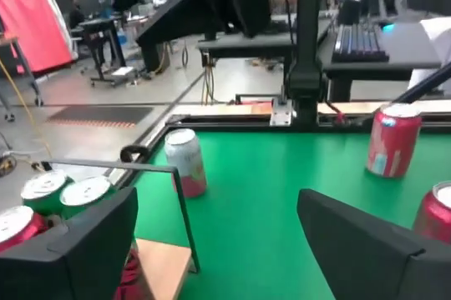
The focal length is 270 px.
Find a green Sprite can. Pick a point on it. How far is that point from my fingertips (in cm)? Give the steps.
Where the fingertips would meet: pixel (218, 199), depth ~ 11.0 cm
Green Sprite can: pixel (92, 190), depth ~ 30.2 cm
Forward = object depth - fingertip depth = 30.2 - 11.0 = 19.2 cm
Right of the fingertips ~ -12.4 cm
Down from the fingertips ~ 2.3 cm
Total distance = sqrt(forward**2 + right**2 + down**2) = sqrt(19.2**2 + (-12.4)**2 + 2.3**2) = 23.0 cm
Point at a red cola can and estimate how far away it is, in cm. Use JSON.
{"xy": [437, 217], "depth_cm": 27.8}
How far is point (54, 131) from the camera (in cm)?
312.2
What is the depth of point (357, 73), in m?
0.826
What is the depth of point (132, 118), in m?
3.067
